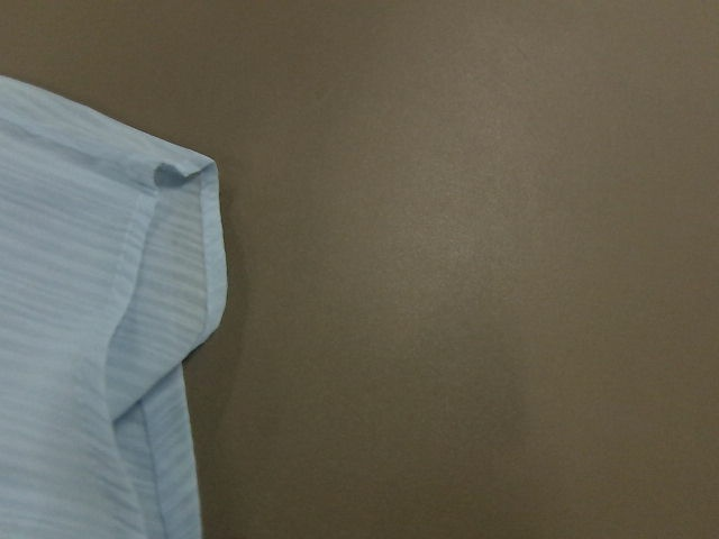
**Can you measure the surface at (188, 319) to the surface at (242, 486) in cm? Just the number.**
6.1

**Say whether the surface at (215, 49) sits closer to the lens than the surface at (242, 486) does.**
no

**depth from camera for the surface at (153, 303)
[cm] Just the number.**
18.6

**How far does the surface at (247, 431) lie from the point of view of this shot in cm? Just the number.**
18.1

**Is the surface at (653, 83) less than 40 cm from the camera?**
yes

